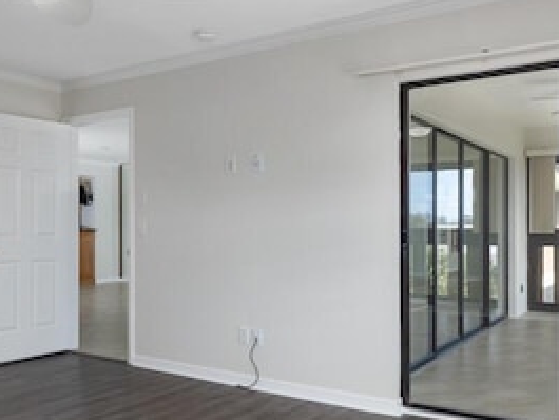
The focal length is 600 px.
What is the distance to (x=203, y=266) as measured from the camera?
4.59m

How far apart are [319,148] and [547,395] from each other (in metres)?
2.23

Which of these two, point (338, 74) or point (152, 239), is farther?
point (152, 239)

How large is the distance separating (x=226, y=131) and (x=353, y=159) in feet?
3.62

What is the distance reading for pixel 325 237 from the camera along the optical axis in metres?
3.97

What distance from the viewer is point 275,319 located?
4.17 meters

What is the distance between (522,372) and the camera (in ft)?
14.8

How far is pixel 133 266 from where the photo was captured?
5.02 m

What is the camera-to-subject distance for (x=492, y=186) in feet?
20.9

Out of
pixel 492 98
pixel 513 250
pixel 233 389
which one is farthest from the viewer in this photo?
pixel 513 250

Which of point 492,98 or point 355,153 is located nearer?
point 355,153

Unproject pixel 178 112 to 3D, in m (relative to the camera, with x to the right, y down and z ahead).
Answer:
(-0.80, -0.76, 4.81)

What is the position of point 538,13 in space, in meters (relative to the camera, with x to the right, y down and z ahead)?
(1.40, -1.05, 3.26)

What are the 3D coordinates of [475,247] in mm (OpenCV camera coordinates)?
(1963, 388, 5917)

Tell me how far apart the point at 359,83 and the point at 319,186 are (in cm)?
71

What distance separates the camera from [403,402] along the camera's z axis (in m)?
3.65

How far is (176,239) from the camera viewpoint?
15.6ft

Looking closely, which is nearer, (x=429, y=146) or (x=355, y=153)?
(x=355, y=153)

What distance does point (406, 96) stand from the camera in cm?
373

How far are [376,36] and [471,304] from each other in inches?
128

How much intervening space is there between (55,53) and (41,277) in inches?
76.6

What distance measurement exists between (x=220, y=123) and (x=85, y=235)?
7.34 metres

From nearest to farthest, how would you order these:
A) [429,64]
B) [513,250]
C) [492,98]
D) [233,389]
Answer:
[429,64] → [233,389] → [492,98] → [513,250]
